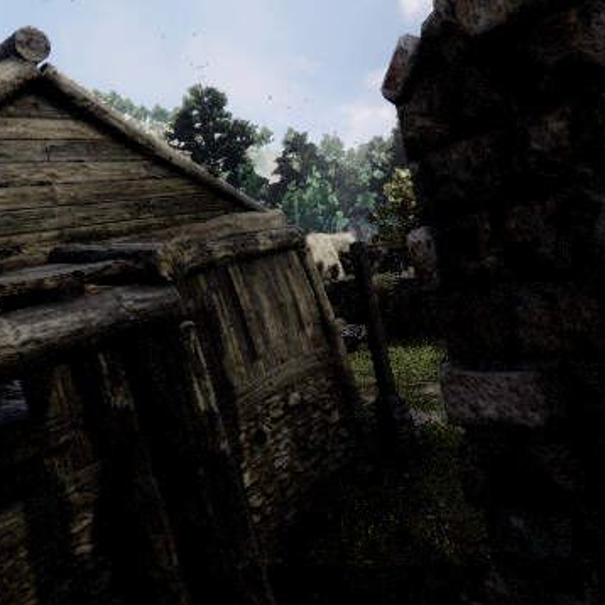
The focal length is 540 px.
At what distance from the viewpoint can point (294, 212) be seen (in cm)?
5059

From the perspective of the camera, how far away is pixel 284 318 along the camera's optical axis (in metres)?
10.3

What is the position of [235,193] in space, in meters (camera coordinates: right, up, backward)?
(-1.20, 2.03, -9.89)

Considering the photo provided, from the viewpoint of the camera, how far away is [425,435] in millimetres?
12992

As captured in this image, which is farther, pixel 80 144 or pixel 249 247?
pixel 249 247

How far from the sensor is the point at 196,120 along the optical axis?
4816 centimetres

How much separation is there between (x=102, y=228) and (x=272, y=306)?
3343mm

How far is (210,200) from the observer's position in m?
9.54

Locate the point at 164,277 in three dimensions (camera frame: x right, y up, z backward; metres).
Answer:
(-1.47, 0.29, -6.01)

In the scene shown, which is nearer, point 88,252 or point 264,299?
point 88,252

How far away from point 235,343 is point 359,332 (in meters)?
13.5

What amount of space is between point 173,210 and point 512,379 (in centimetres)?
715

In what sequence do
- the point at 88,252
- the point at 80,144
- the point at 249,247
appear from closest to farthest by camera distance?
the point at 88,252 → the point at 80,144 → the point at 249,247

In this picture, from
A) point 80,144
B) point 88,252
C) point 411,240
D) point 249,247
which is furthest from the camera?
point 249,247

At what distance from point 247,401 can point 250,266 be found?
2.38 metres

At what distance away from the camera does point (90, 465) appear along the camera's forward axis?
7.40 metres

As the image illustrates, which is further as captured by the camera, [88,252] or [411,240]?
[88,252]

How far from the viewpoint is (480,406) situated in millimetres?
3118

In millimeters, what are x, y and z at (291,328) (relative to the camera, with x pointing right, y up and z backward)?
(-171, -455, -10421)

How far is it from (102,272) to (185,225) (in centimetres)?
343

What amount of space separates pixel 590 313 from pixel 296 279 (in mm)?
8347

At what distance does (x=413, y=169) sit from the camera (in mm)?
3205

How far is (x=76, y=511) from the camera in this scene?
23.8 feet
